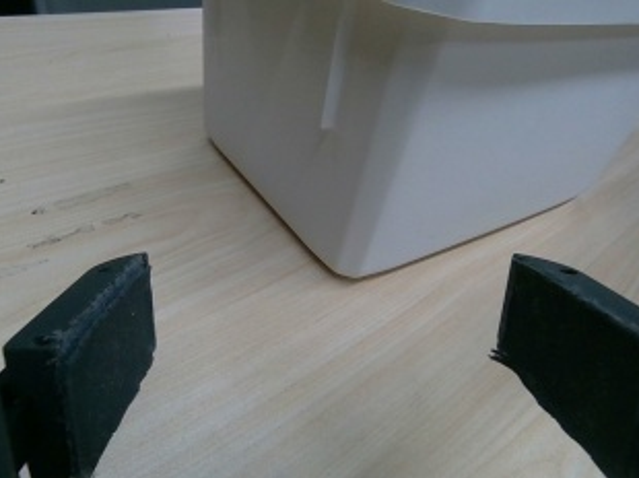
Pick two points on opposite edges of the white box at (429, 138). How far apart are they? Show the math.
Real span ≈ 25.5 cm
Edge pixels: (211, 138), (625, 138)
Apparent span = 625 - 211 = 414 px
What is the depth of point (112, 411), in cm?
8.0
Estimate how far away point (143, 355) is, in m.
0.10
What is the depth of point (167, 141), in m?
0.29
